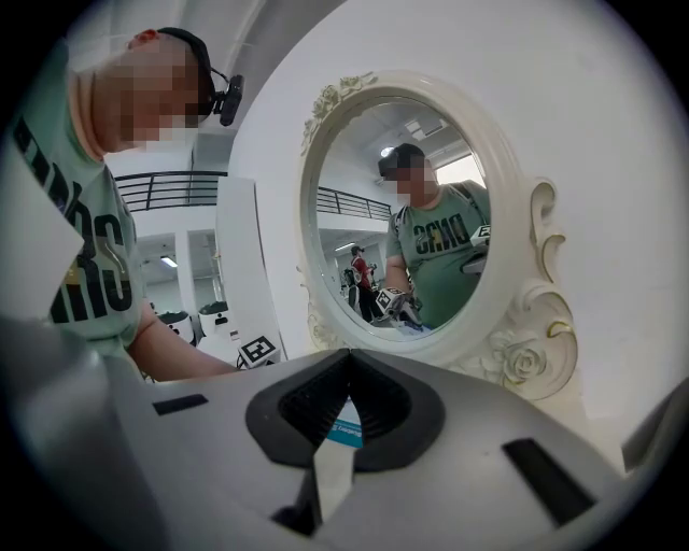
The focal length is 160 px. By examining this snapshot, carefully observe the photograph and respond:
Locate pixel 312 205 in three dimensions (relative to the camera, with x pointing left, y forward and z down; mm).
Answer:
(114, 498, -216)

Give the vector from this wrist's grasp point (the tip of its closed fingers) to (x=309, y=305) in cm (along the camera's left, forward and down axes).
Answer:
(12.4, 43.1, 6.1)

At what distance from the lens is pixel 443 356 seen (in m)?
0.229

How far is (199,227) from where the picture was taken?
88.19 inches

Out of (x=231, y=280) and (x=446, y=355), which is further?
(x=231, y=280)

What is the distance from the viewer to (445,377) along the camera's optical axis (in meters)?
0.064

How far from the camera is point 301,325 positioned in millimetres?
715

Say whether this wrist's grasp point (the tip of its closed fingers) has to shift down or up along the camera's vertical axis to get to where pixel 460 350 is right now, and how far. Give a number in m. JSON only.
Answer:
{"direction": "down", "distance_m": 0.069}

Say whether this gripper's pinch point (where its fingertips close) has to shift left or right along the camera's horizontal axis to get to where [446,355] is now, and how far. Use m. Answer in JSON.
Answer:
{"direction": "right", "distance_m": 0.167}

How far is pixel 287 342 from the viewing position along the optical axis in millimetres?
947

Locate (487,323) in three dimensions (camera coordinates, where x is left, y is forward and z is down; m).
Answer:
(-0.193, 0.179, 0.072)

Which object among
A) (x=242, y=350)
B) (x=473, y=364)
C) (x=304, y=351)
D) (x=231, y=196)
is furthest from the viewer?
(x=231, y=196)

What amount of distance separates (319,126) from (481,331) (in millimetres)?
586

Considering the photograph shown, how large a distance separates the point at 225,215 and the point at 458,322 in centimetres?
122.7

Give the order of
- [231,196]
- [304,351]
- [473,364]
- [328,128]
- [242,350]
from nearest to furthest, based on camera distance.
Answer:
[473,364] → [242,350] → [328,128] → [304,351] → [231,196]

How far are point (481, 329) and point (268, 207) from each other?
1.004 metres

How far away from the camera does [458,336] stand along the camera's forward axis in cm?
21.1

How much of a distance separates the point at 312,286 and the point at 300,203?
26.5cm

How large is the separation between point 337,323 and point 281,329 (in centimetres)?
74.4

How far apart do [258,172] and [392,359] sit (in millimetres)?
1256

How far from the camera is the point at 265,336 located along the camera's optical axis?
300 mm

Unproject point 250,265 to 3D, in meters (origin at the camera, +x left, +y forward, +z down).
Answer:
(0.620, 0.939, -0.040)

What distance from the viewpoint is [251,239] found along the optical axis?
0.961 metres

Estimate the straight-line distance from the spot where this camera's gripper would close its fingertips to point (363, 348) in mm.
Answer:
288

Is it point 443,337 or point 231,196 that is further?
point 231,196

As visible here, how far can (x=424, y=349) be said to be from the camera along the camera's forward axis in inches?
10.03
